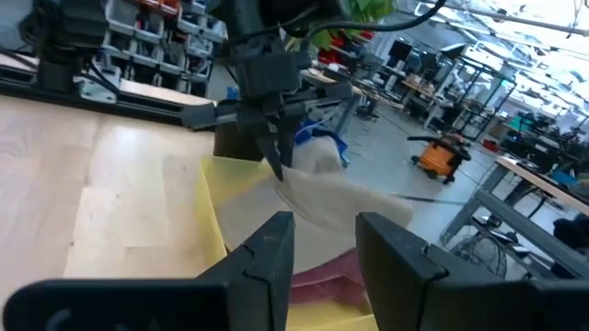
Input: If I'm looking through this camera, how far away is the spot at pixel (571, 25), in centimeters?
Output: Around 426.0 centimeters.
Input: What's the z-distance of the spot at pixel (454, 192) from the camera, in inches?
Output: That's 147.1 inches.
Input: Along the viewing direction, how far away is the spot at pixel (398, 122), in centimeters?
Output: The depth is 526.2 centimeters.
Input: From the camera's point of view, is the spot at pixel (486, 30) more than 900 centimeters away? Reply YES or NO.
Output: NO.
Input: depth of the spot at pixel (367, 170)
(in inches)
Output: Close to 126.2 inches.
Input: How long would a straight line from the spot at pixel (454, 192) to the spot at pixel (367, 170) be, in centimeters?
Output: They're about 136.0 centimeters apart.
